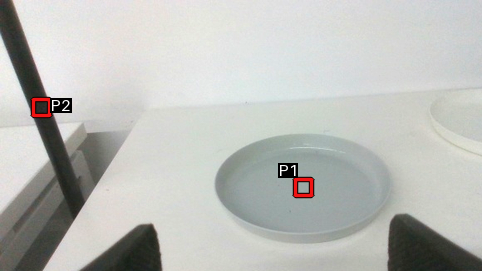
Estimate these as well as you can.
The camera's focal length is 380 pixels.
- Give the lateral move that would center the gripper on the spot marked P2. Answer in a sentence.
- The lateral shift required before the jaws line up with the spot marked P2 is 24 centimeters left.
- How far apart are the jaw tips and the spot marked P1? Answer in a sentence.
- The gap between the jaw tips and the spot marked P1 is about 29 centimeters.
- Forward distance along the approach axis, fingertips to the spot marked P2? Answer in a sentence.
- The spot marked P2 lies ahead of the gripper tips, along the gripper axis, by 29 centimeters.
